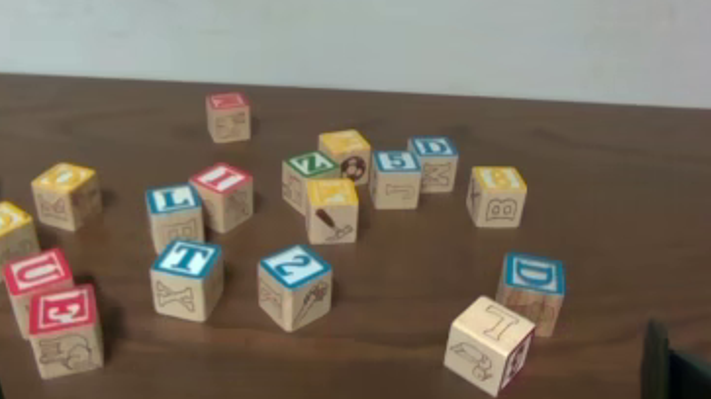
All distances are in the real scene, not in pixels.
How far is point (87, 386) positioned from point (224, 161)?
0.226 meters

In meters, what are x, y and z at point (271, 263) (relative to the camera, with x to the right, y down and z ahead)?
(-0.045, 0.034, 0.337)

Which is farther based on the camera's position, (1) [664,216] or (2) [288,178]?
(1) [664,216]

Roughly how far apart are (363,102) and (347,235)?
222mm

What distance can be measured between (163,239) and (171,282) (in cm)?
5.8

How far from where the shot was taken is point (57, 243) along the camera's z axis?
1.272ft

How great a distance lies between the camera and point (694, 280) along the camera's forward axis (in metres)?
0.401

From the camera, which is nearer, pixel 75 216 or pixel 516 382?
pixel 516 382

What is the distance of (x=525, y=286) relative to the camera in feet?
1.099

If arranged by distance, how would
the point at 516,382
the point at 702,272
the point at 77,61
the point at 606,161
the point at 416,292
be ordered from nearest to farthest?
the point at 516,382 < the point at 416,292 < the point at 702,272 < the point at 606,161 < the point at 77,61

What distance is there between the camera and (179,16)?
57.8 cm

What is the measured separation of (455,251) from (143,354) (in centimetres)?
19.8

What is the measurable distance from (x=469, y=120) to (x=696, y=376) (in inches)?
19.65

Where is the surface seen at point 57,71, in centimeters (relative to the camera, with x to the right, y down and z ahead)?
(-29.3, -12.6, 60.5)

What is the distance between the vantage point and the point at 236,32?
58.6cm

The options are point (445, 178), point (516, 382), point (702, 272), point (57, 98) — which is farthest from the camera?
point (57, 98)

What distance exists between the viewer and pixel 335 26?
58.5 centimetres

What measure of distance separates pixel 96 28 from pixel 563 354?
49.3cm

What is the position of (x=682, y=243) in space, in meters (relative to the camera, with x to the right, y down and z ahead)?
(0.217, 0.029, 0.435)

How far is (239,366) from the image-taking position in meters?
0.315

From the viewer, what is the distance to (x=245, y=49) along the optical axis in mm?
596

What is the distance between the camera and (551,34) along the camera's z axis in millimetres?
590
